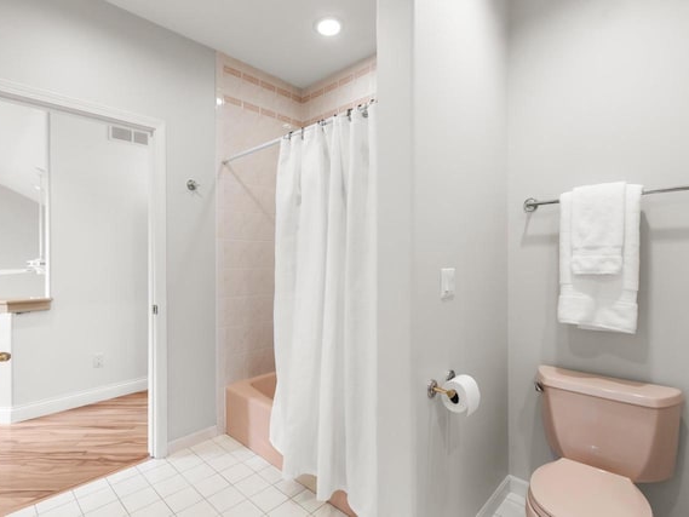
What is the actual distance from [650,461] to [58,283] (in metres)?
3.77

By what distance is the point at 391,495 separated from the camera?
1232 millimetres

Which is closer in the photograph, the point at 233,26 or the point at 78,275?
the point at 233,26

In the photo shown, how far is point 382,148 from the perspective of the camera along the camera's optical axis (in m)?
1.25

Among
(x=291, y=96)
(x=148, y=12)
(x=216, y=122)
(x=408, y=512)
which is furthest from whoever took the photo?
(x=291, y=96)

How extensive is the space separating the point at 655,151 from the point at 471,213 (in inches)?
28.7

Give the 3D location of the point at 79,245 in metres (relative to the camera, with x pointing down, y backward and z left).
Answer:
(-0.11, -2.93, 2.25)

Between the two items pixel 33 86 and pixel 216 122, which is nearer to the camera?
pixel 33 86

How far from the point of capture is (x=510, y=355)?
5.97 feet

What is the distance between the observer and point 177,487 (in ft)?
6.06

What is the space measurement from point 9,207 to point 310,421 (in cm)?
418

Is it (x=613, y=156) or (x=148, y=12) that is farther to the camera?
(x=148, y=12)

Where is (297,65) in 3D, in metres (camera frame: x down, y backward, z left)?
(-1.41, -2.60, 0.35)

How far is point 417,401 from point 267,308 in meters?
1.73

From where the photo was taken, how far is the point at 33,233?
3559 mm

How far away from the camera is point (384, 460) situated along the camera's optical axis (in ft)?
4.11

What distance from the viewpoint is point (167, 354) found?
2.13 meters

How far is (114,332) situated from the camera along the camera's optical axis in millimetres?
3120

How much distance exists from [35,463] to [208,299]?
4.47 feet

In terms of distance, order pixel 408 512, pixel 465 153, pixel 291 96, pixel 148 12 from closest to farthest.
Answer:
pixel 408 512 < pixel 465 153 < pixel 148 12 < pixel 291 96

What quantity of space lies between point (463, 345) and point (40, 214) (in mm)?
3752

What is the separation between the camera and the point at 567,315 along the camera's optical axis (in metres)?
1.52

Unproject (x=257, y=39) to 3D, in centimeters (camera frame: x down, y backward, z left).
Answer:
(-141, -226, 56)
